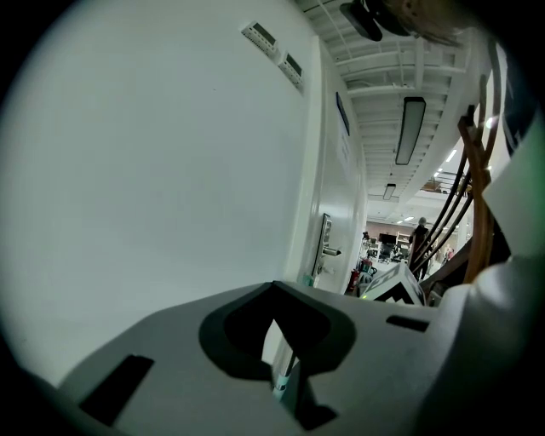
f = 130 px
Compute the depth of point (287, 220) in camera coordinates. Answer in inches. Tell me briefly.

Seen from the camera, point (287, 220) lies at a depth of 10.8 in.

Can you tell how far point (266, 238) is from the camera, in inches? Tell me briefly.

Point (266, 238) is at a depth of 9.1 in.

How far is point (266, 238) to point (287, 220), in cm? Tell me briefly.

Measured point to point, point (266, 238) and point (287, 220) are 6.9 cm apart.

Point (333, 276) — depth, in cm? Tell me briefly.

From where the picture was taken, point (333, 276) is about 72.4 cm away.

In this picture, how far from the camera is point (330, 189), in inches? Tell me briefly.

Point (330, 189) is at a depth of 18.2 in.

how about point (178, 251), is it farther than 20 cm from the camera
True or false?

False

